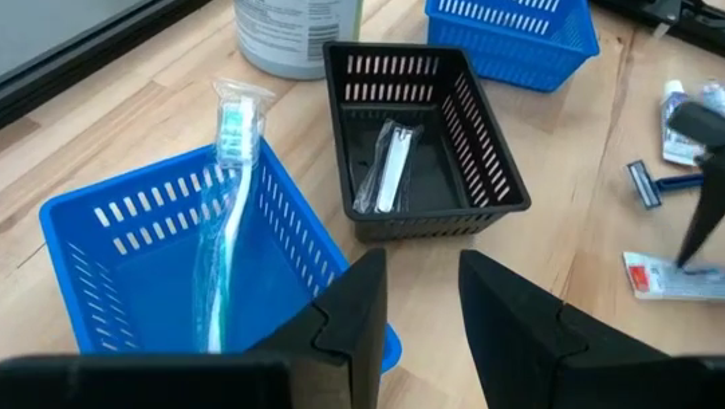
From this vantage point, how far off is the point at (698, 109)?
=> That's 256 millimetres.
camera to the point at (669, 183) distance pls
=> It's 350 millimetres away.
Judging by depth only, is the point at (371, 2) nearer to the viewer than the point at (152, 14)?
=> no
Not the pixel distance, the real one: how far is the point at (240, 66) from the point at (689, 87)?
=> 460 millimetres
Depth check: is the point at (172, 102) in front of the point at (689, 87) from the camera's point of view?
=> yes
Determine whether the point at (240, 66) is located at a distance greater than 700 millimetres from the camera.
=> no
